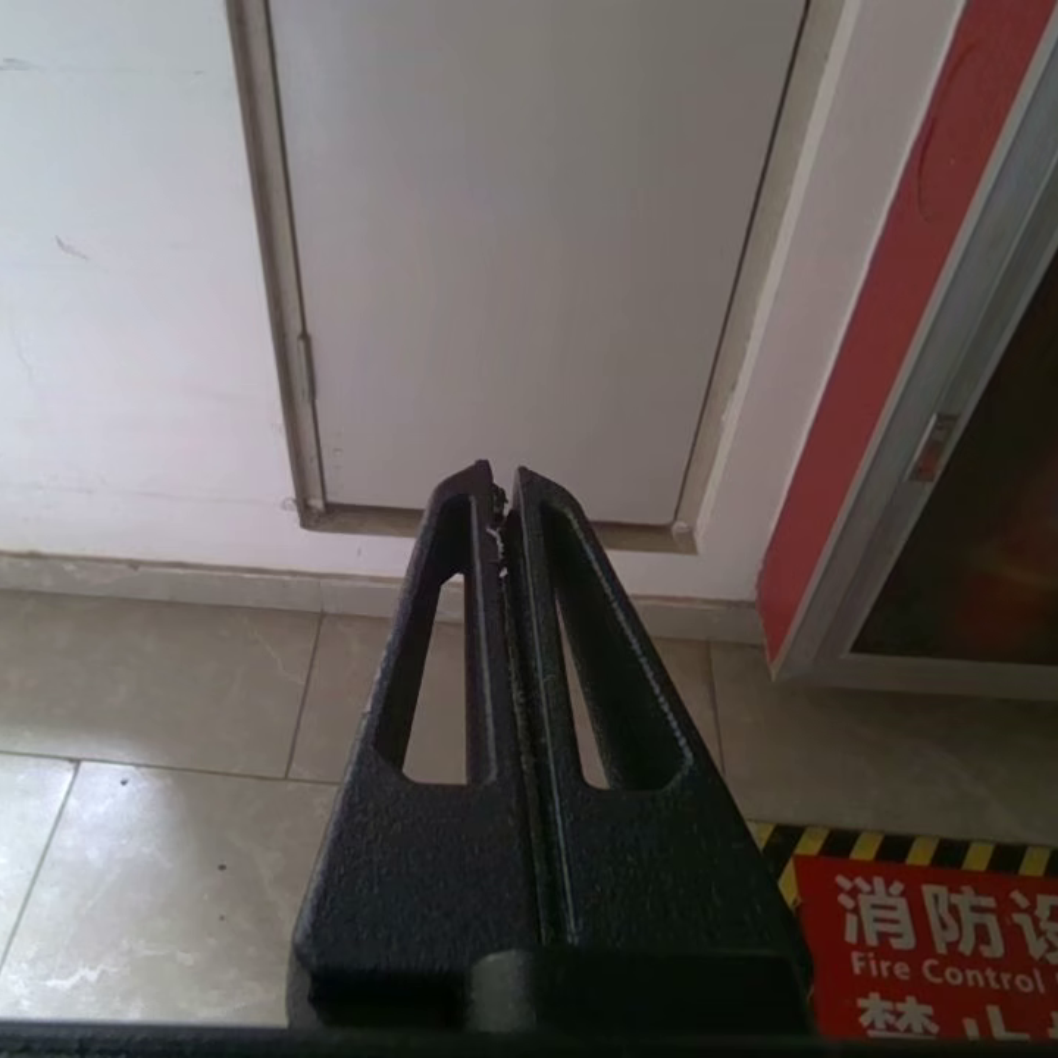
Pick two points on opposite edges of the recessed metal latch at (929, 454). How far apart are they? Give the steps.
True span ≈ 7.5 cm
Opposite edges: (919, 481), (947, 413)
Span in the image = √((947 − 919)² + (481 − 413)²) = 74 px
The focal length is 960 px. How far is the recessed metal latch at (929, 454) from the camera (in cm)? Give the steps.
Distance from the camera = focal length × true span / span in the image = 960 × 7.5 / 74 = 97.3 cm
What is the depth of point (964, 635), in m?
1.141
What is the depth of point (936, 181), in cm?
85.1
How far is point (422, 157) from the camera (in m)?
1.003
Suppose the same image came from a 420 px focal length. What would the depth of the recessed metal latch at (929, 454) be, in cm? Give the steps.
Distance from the camera = focal length × true span / span in the image = 420 × 7.5 / 74 = 42.6 cm
